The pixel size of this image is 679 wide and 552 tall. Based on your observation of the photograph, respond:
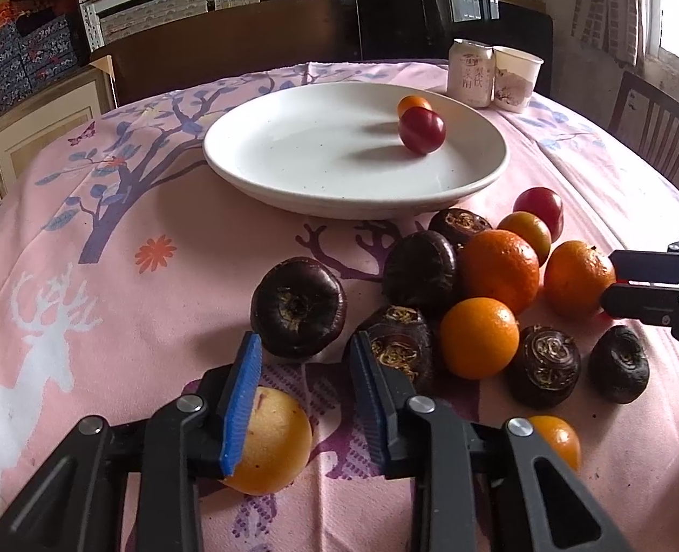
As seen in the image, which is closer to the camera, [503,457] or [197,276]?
[503,457]

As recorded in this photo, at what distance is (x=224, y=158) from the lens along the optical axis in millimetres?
233

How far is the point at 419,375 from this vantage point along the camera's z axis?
126mm

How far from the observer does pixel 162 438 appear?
0.203ft

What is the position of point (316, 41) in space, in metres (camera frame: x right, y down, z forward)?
(-0.059, -0.805, 0.938)

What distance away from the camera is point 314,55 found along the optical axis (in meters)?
0.969

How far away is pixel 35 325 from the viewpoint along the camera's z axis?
150mm

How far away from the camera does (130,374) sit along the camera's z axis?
0.142m

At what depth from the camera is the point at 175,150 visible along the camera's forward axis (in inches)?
11.93

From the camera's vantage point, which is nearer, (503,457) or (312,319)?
(503,457)

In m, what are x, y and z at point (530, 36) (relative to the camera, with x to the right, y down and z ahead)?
(0.861, -1.000, 0.971)

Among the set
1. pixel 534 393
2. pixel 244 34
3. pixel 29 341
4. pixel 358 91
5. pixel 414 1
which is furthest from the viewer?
pixel 414 1

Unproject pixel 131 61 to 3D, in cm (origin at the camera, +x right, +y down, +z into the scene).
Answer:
(-68.6, -72.8, 78.2)

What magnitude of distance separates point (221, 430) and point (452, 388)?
0.351 ft

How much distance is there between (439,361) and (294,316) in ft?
0.215

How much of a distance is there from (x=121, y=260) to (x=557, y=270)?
0.273m

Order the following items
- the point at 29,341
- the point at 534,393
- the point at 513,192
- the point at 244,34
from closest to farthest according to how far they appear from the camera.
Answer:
the point at 534,393 → the point at 29,341 → the point at 513,192 → the point at 244,34

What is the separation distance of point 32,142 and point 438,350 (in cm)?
137.6

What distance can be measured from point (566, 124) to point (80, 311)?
56.3 centimetres

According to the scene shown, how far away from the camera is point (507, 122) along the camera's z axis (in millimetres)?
350

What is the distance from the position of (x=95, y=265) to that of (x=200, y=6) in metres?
1.125

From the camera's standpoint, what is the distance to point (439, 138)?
25.1cm

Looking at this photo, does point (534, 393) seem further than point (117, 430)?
Yes
